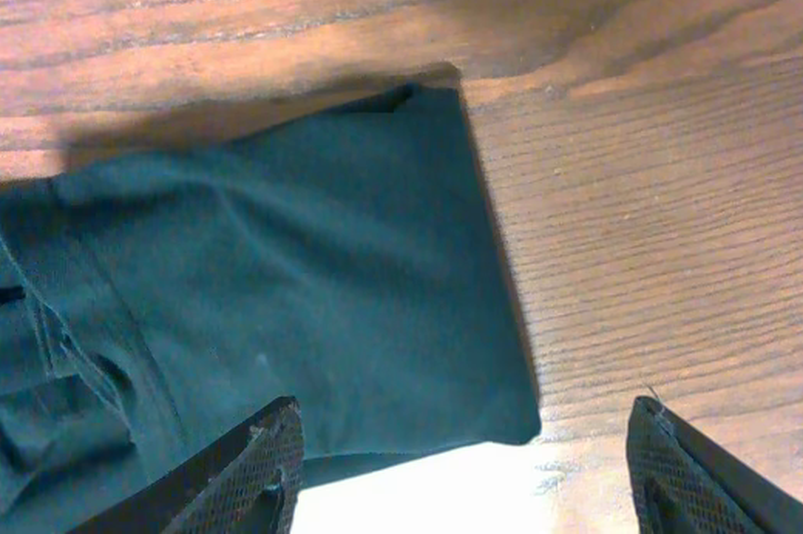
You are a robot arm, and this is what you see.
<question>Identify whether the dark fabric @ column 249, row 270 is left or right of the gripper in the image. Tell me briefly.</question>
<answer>Hmm, left.</answer>
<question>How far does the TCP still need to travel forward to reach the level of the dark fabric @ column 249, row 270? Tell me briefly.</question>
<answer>4.9 inches forward.</answer>
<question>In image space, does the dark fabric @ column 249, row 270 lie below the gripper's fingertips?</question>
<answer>No.</answer>
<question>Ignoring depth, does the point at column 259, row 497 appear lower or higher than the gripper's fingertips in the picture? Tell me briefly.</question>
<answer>In the picture, the point at column 259, row 497 appears lower than the gripper's fingertips.</answer>
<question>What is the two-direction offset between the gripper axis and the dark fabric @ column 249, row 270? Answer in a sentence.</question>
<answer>Move 3.7 inches left and 1.0 inches down.</answer>
